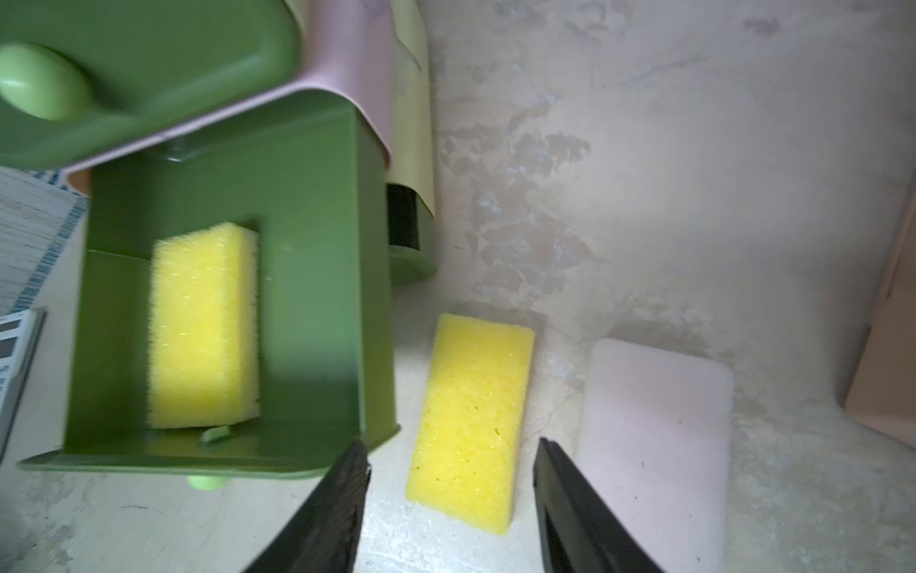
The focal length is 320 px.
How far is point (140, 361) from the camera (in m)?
0.217
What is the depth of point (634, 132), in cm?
25.3
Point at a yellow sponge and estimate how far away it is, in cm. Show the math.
Pixel: (465, 452)
Edge pixels: (423, 415), (519, 431)
Size in pixels = sqrt((519 - 423)^2 + (431 - 415)^2) = 97 px
True size: about 6.5 cm
Distance from the camera = focal length * true size / size in pixels = 320 * 6.5 / 97 = 21.4 cm
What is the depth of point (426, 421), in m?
0.220
